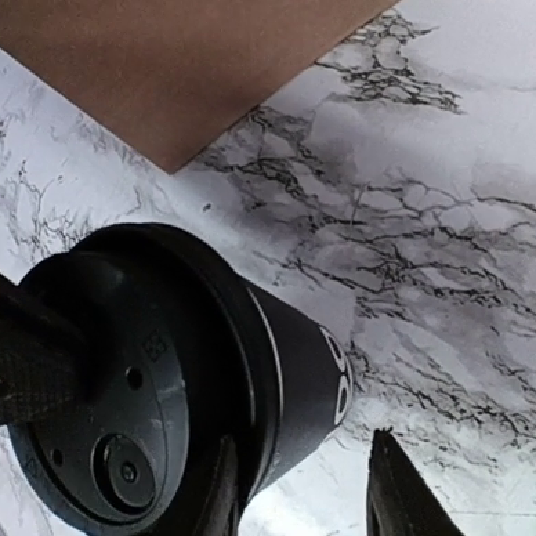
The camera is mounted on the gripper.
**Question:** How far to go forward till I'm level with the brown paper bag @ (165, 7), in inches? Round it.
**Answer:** 6 in.

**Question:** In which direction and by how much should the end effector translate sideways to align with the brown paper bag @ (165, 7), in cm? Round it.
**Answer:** 6 cm left.

